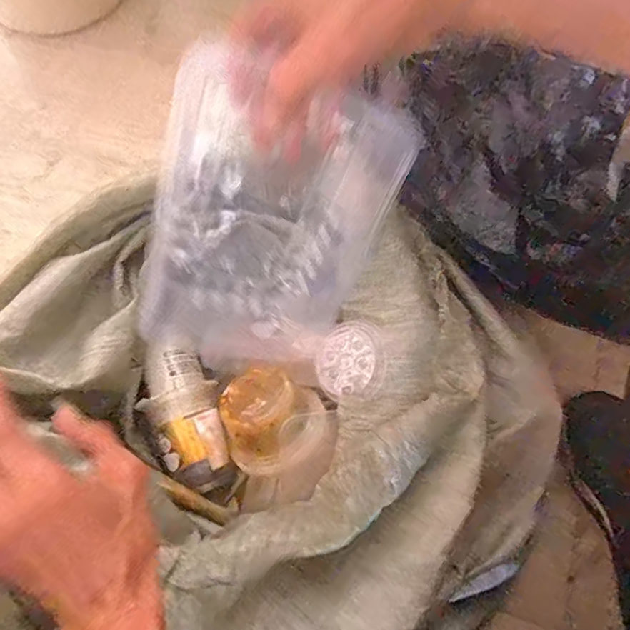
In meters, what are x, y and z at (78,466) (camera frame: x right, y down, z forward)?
(-0.135, 0.086, 0.281)

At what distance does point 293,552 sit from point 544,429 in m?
0.273

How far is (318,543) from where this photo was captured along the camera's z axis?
0.413m

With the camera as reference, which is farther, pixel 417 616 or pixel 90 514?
pixel 417 616

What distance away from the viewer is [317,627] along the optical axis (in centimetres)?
41.1

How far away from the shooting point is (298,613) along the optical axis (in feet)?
1.373

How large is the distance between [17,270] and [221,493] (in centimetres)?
30.5

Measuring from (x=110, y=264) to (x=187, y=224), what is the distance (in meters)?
0.161

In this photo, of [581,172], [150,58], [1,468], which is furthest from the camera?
[150,58]

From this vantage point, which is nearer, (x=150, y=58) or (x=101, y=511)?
(x=101, y=511)

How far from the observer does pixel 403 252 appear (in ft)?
1.616

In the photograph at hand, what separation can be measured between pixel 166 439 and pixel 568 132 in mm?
476

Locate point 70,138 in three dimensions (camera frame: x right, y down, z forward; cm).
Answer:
(-36.8, -26.5, 74.2)

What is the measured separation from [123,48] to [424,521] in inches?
31.59

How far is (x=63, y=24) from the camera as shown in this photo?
2.590ft

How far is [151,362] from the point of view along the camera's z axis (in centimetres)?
53.6

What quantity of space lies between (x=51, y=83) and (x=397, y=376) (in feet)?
2.326

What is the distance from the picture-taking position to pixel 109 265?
495 millimetres

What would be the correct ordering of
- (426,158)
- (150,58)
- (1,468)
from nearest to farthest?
(1,468) → (426,158) → (150,58)

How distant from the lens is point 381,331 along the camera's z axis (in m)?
0.490

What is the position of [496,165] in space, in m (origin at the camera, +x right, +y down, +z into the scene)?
(0.167, -0.137, 0.452)

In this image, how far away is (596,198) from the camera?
413mm

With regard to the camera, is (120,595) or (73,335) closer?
(120,595)
